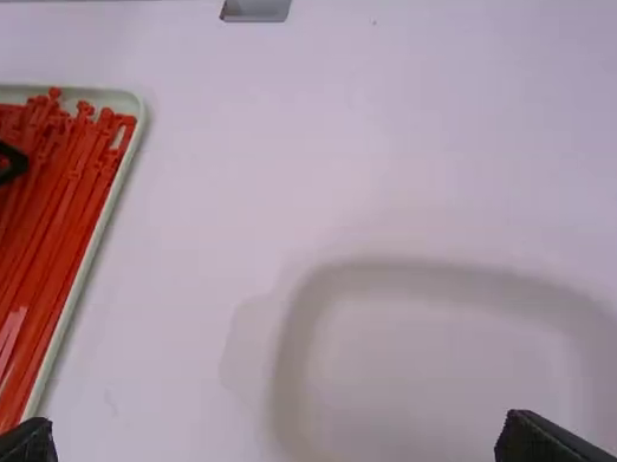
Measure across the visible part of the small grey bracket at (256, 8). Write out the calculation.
Real size ≈ 6.4 cm
Edge pixels: (222, 8), (288, 8)
Size in pixels = 288 − 222 = 66 px
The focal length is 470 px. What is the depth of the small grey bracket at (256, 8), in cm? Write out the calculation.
Distance from the camera = focal length × real size ÷ size in pixels = 470 × 6.4 ÷ 66 = 45.6 cm
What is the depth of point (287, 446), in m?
0.275
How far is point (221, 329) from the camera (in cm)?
31.1
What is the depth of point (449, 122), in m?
0.344
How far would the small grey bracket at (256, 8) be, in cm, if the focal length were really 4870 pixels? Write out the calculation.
Distance from the camera = focal length × real size ÷ size in pixels = 4870 × 6.4 ÷ 66 = 472.2 cm
